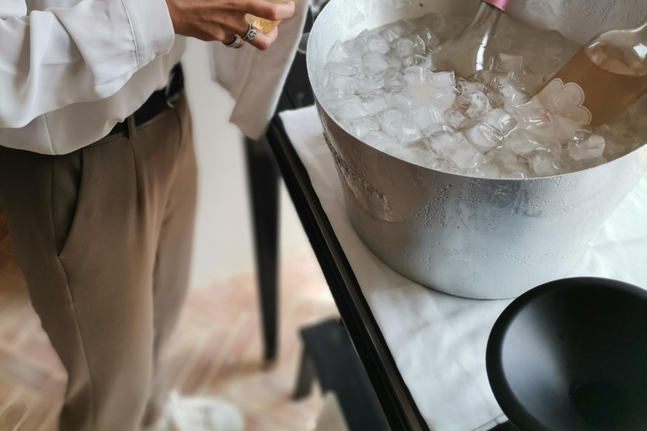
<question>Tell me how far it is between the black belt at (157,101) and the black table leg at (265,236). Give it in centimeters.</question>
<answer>roughly 54 cm</answer>
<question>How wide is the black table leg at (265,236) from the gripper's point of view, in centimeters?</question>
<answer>roughly 5 cm</answer>
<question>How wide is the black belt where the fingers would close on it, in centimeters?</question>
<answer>roughly 3 cm</answer>
